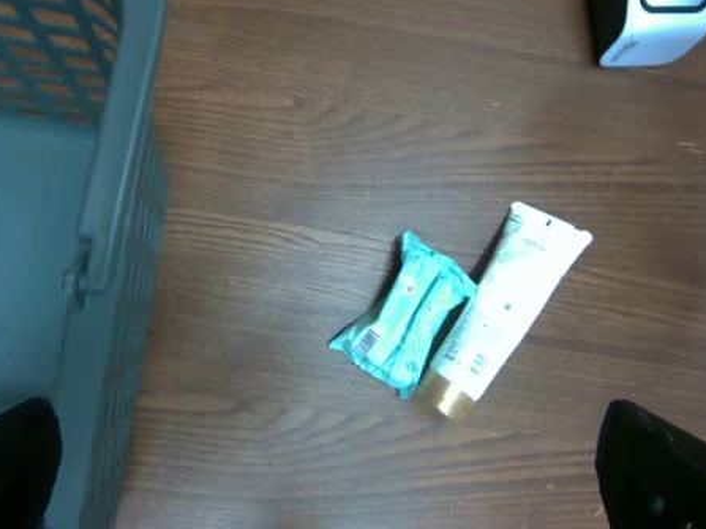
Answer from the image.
teleop check: sideways distance from claw to the tube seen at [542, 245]?
Right 0.198 m

does the tool need to go right to center on the teal packet
Yes

After going 0.8 m forward, am I still short of the tube?
No

tcp to the teal packet along the approach axis, how far
Around 0.290 m

